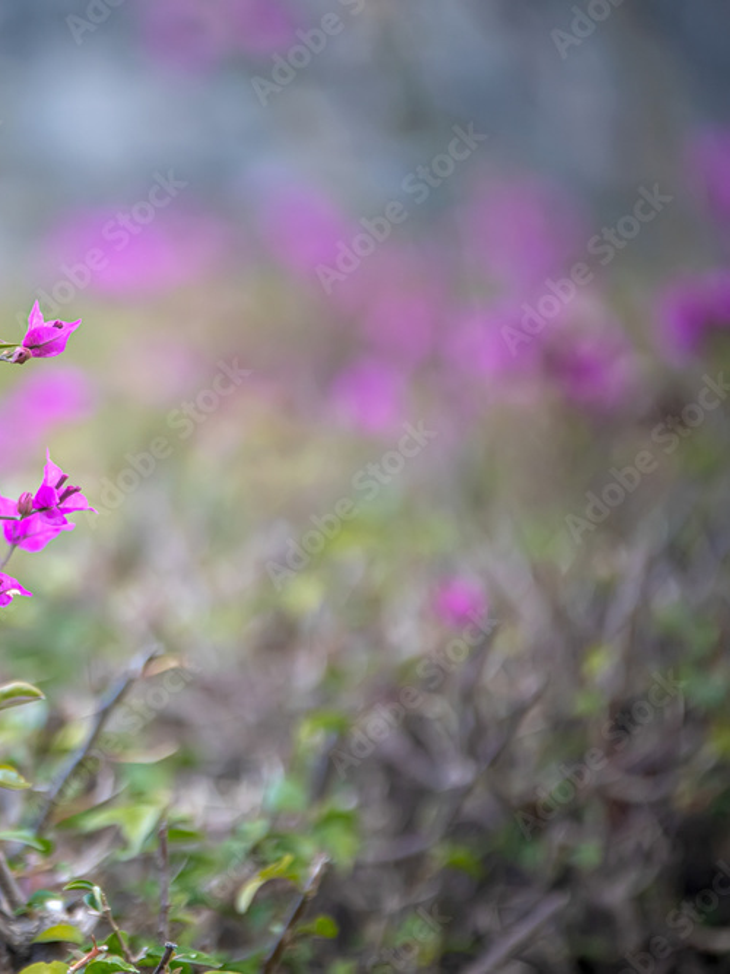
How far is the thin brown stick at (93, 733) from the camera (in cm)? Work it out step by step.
Opposite edges: (158, 651), (33, 828)
Actual size: about 9.9 cm
Size in the image = sqrt((158 - 33)^2 + (828 - 651)^2) = 217 px
Focal length: about 4520 px
Distance from the camera = focal length * actual size / size in the image = 4520 * 9.9 / 217 = 206.2 cm
